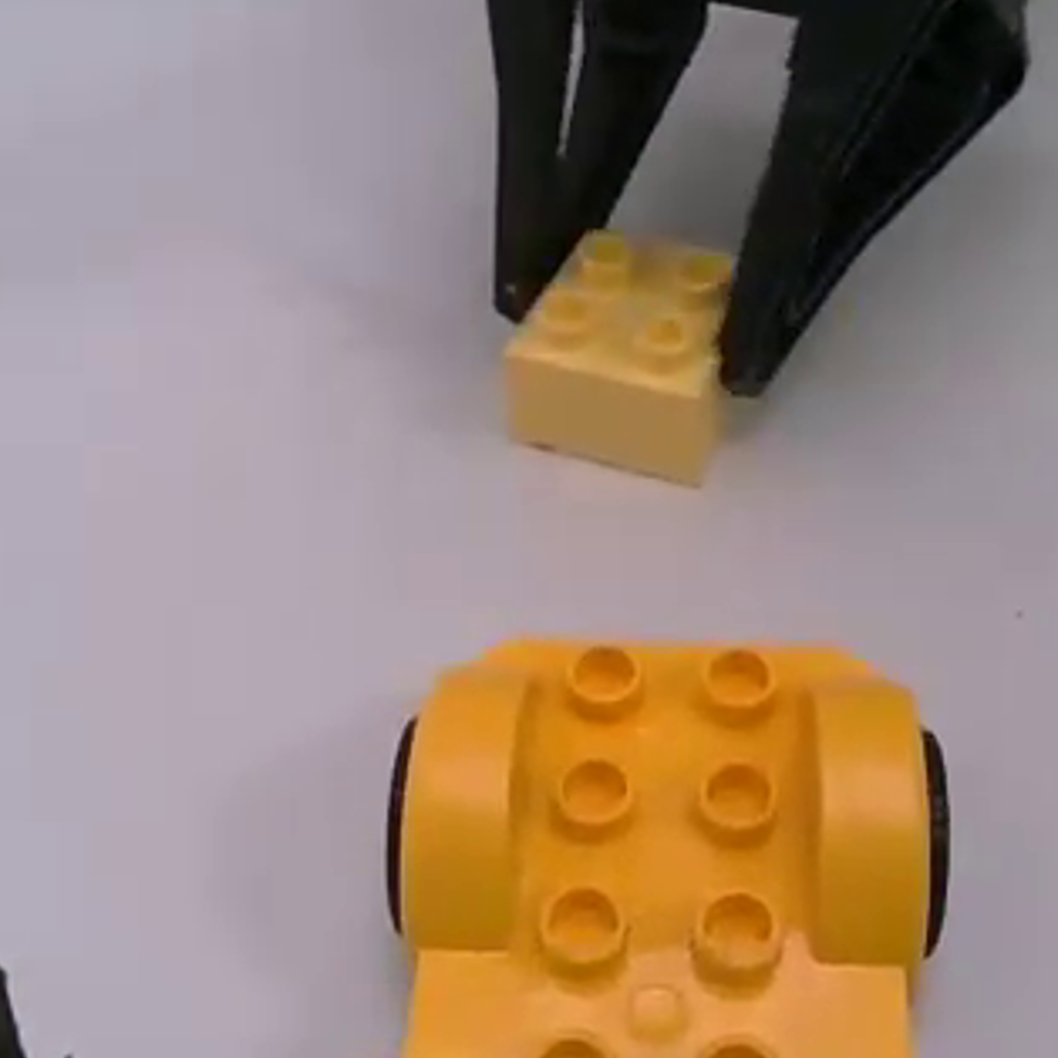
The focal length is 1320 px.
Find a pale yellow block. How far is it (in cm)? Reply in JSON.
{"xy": [611, 368], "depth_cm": 20.0}
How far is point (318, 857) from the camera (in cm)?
16.8
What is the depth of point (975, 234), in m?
0.255
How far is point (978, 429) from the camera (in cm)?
21.9
